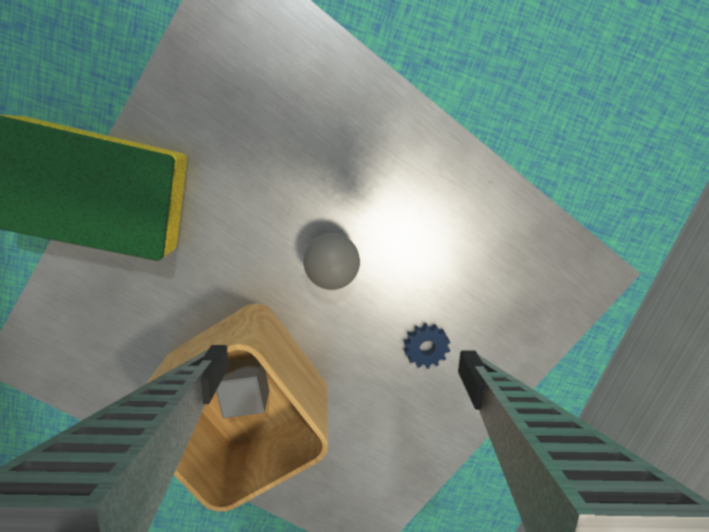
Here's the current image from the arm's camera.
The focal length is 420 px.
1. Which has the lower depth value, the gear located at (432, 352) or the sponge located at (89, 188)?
sponge
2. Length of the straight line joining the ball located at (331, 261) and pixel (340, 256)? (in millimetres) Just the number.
7
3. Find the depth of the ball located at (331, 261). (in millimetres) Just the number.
272
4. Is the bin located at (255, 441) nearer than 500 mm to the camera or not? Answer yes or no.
yes
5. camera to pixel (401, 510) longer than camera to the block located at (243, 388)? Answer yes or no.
yes
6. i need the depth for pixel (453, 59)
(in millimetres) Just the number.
277
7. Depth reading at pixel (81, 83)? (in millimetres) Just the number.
268
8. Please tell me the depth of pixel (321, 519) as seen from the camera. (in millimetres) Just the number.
386
